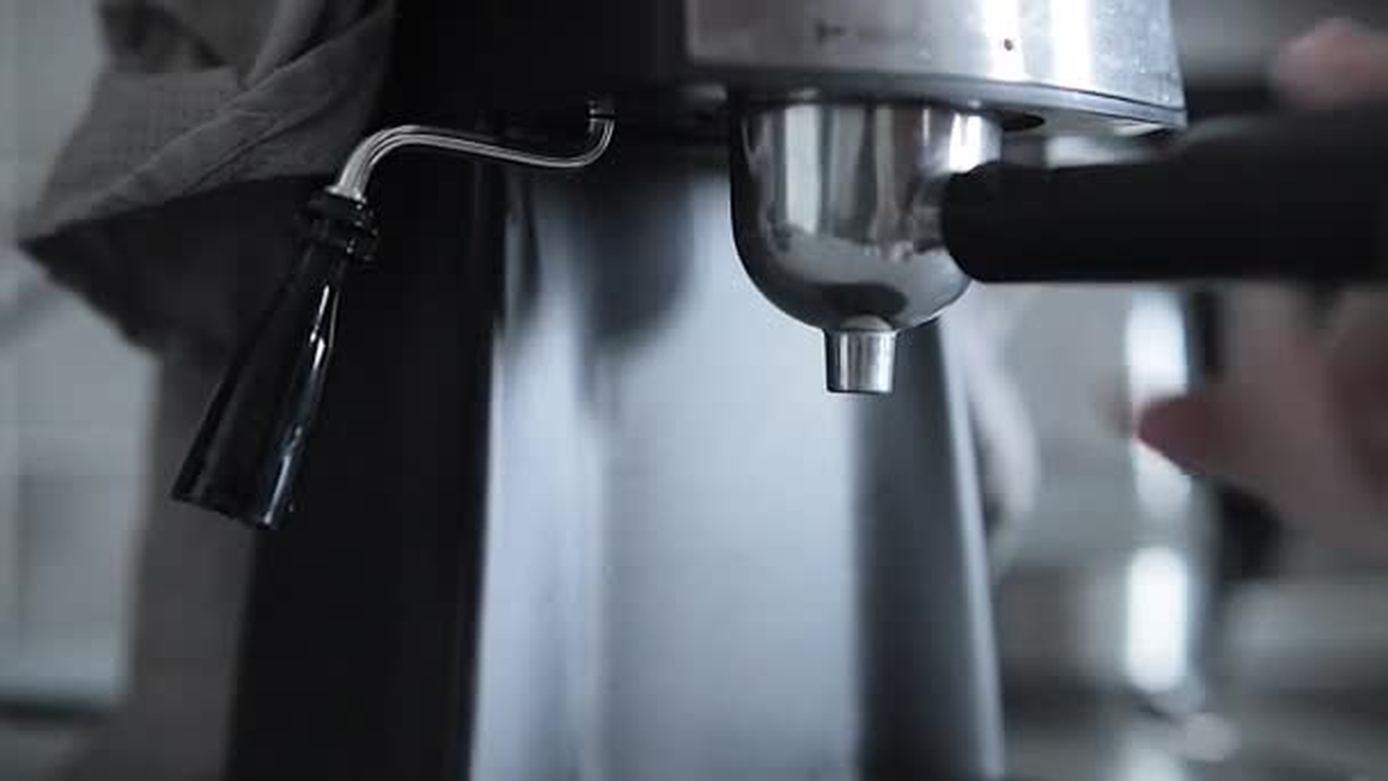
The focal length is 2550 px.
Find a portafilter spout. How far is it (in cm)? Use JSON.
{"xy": [852, 220], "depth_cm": 62.1}
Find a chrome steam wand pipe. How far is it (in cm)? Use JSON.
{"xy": [307, 332], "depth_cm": 64.3}
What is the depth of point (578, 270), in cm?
70.2
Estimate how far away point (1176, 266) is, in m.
0.56
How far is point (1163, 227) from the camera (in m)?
0.56
